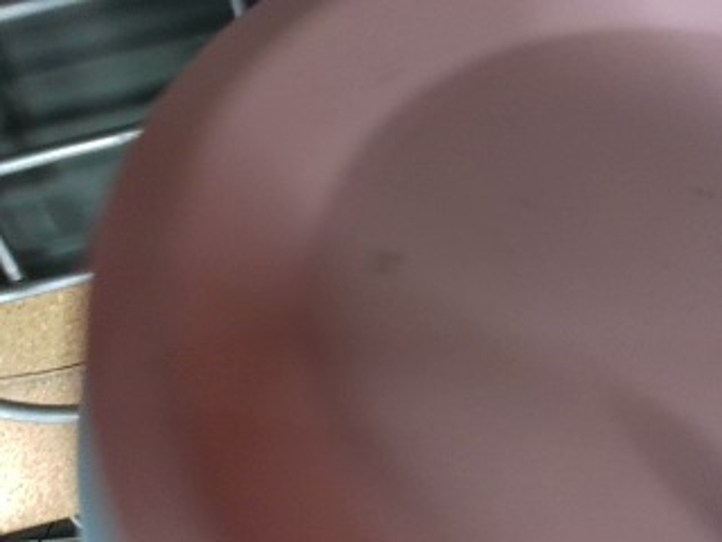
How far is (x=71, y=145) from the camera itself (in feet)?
0.53

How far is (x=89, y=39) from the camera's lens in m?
0.17

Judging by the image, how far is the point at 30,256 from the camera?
0.624ft

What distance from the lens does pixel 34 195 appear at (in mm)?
182

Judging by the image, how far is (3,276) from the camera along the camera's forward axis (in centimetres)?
18.6

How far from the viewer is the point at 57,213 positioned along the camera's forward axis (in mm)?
186

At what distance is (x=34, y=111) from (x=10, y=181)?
20 millimetres

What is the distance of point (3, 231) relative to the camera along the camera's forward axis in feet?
0.61

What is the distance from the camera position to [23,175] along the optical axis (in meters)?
0.18

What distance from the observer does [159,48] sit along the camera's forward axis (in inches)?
6.69

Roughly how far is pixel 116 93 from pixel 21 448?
0.590ft

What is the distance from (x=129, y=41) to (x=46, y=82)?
23 millimetres

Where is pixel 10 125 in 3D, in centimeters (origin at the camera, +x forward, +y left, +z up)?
(17.4, 9.1, 3.6)

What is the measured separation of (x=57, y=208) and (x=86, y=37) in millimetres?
46

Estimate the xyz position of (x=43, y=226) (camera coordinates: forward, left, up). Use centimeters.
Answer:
(18.7, 8.8, 1.1)

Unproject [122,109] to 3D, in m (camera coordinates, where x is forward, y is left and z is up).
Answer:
(0.176, 0.063, 0.041)
